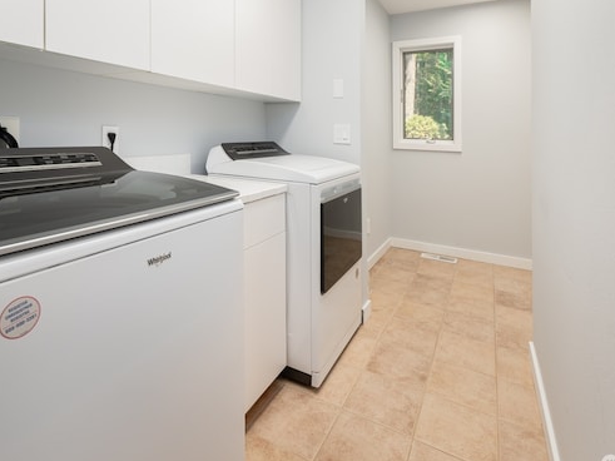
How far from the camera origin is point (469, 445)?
154 cm

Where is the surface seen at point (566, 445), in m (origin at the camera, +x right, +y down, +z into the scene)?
(0.81, 0.67, 1.23)

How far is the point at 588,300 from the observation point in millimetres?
983

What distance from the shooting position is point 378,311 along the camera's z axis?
8.86 ft

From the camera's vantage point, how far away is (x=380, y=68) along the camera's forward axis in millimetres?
3569

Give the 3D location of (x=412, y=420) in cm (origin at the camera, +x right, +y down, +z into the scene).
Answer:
(45, 82, 166)

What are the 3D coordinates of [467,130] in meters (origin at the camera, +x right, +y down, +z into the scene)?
(1.54, -0.96, 3.65)

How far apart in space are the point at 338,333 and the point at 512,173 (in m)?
2.50

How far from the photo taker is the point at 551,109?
1433mm

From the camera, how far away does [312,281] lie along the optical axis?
1779mm

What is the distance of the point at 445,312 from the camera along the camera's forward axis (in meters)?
2.69

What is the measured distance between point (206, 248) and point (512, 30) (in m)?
3.63

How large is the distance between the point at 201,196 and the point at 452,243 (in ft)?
11.1

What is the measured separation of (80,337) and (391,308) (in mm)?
2331

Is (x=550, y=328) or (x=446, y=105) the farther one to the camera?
(x=446, y=105)

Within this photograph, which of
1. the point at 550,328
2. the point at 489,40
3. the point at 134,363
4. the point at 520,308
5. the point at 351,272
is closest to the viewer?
the point at 134,363

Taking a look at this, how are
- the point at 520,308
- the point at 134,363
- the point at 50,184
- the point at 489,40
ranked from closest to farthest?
the point at 134,363 < the point at 50,184 < the point at 520,308 < the point at 489,40

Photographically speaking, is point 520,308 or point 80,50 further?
point 520,308

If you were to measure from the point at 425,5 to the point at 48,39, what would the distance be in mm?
3461

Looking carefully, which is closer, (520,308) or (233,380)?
(233,380)

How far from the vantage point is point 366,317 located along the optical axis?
2525mm

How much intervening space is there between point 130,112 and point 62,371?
48.7 inches

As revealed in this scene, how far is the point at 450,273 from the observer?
11.3 ft
